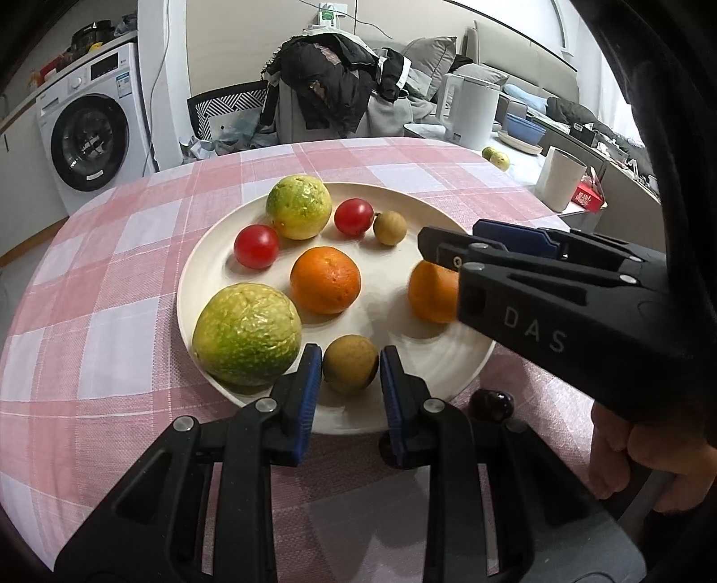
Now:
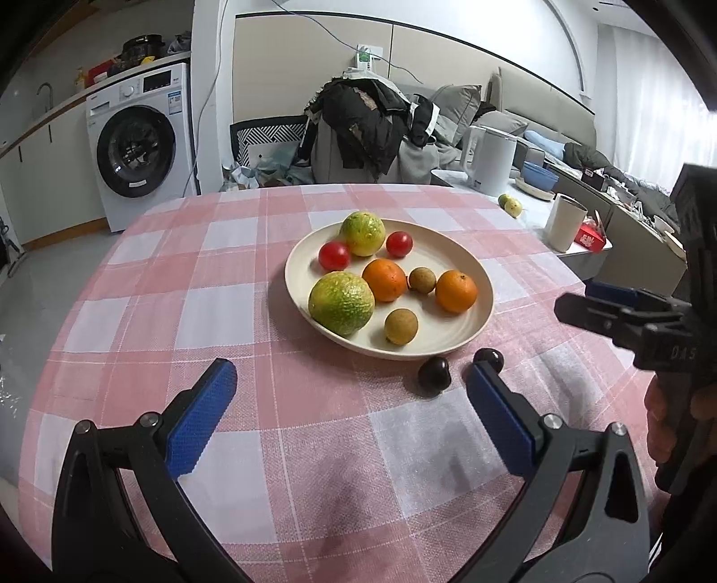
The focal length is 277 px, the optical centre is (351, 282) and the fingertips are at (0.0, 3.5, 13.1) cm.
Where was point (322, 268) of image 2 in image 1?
[242, 266]
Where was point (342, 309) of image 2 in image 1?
[239, 360]
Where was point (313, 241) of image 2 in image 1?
[233, 226]
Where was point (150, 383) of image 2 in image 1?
[57, 445]
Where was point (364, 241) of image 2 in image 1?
[297, 219]
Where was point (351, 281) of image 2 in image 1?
[250, 306]
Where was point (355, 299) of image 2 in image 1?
[257, 340]
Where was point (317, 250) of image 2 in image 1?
[233, 240]
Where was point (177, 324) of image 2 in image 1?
[80, 364]
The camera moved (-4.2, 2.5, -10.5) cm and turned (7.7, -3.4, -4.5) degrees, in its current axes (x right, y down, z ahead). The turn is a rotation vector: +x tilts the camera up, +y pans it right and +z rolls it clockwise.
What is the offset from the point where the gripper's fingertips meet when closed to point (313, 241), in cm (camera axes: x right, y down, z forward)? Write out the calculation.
Same point in image 1: (233, 226)
Lens distortion: too large to triangulate
Depth ≈ 33.9 cm
Right of the camera ≈ -4.8 cm
Down from the camera ≈ -5.0 cm
From the fingertips = (right, down, depth) − fingertips = (-4.8, -5.0, 33.9) − (0.0, 3.5, 13.1) = (-4.8, -8.5, 20.8) cm
Between the fingers? no
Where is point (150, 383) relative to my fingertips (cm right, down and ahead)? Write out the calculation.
Same point in image 1: (57, 445)
Lens distortion: too large to triangulate
Depth ≈ 19.0 cm
Right of the camera ≈ -18.4 cm
Down from the camera ≈ 9.2 cm
From the fingertips = (right, down, depth) − fingertips = (-18.4, 9.2, 19.0) − (0.0, 3.5, 13.1) = (-18.4, 5.7, 5.9) cm
Between the fingers? no
